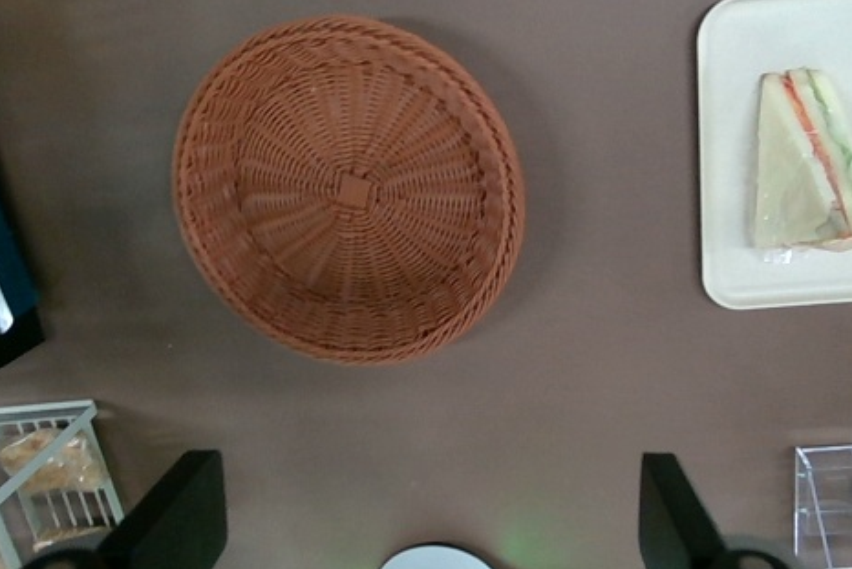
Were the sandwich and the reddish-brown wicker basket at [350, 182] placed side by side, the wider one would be the reddish-brown wicker basket.
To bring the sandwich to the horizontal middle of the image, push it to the left.
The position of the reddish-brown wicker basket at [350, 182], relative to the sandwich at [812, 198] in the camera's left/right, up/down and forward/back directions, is 15 inches to the left, 1 inch up and 2 inches forward.
